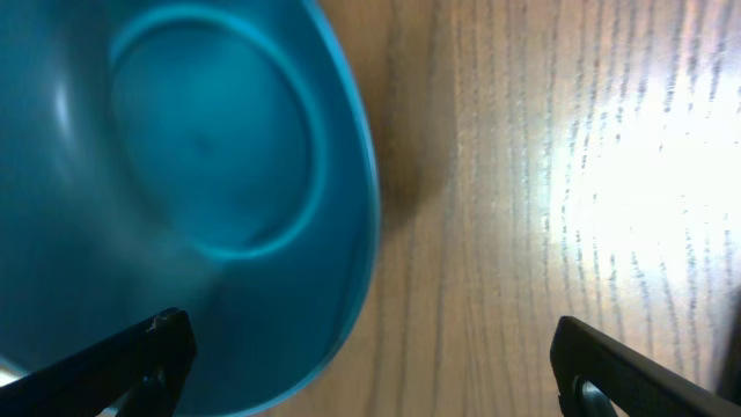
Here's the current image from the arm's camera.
Viewed through the wrist-mounted camera, the light blue cup @ (189, 183) is displaced vertically from the gripper's boresight by 1 cm up.
Horizontally, the light blue cup @ (189, 183) is offset from the gripper to the left.
From where the picture was taken, the light blue cup @ (189, 183) is about 17 cm away.
